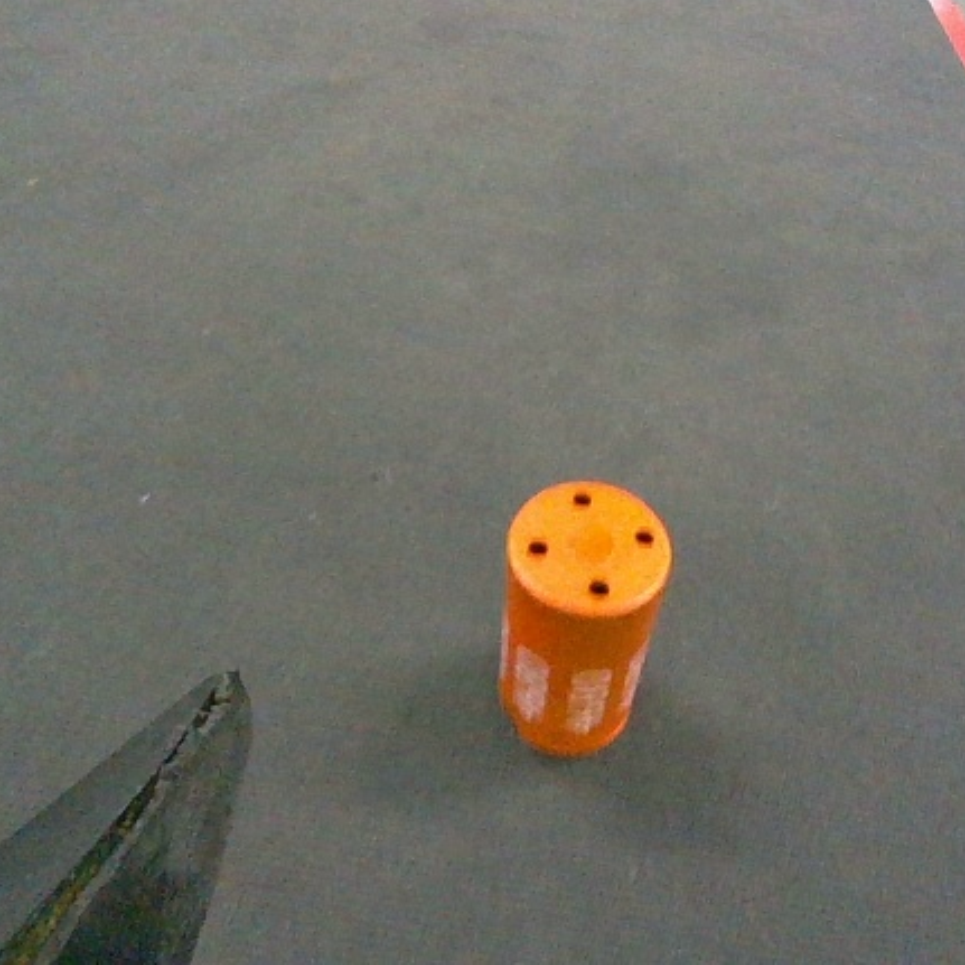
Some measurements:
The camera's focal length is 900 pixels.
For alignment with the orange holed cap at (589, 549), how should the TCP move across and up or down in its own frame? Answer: 0.003 m right and 0.064 m down
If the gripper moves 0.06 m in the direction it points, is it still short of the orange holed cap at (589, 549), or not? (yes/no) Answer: Yes
